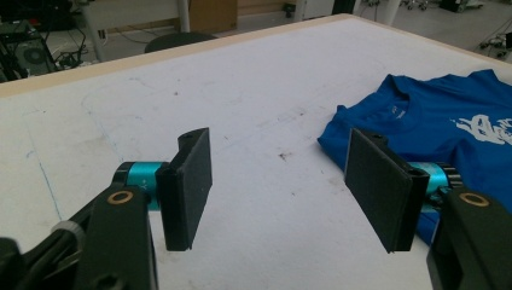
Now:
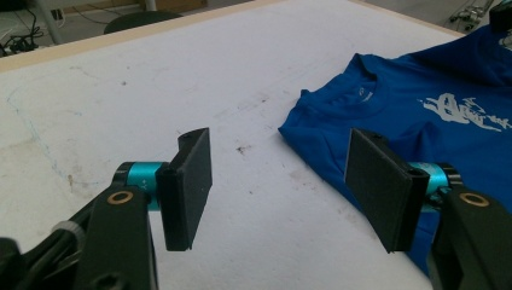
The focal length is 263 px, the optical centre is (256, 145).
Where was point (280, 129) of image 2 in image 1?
[319, 140]
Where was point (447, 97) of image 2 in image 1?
[481, 118]
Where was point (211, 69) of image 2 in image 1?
[253, 84]
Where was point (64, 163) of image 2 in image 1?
[129, 158]
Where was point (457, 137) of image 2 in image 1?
[492, 156]
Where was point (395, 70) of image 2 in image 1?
[427, 91]
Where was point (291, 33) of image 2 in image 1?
[325, 54]
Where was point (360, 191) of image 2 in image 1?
on the gripper
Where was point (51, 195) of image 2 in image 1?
hidden
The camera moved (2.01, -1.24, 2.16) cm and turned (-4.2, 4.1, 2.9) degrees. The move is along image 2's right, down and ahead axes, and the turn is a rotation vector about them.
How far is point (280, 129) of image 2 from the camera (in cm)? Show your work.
In image 1: (319, 140)
Lens distortion: small
Without the rotation = (319, 140) rotated by (4.2, -4.1, -2.9) degrees = (299, 118)
Parallax in x = 299 − 280 = 19 px
Pixels from centre = 299 − 256 = 43 px
Depth = (focal length × move right − pixels from centre × move ahead) ÷ parallax = (263 × 2.01 − 43 × 2.16) ÷ 19 = (528.63 − 92.88) ÷ 19 = 435.75 ÷ 19 = 22.9 cm
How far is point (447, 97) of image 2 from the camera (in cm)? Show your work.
In image 1: (481, 118)
Lens distortion: small
Without the rotation = (481, 118) rotated by (4.2, -4.1, -2.9) degrees = (451, 90)
Parallax in y = 90 − 97 = -7 px, too small to triangulate
Depth ≈ 31.2 cm
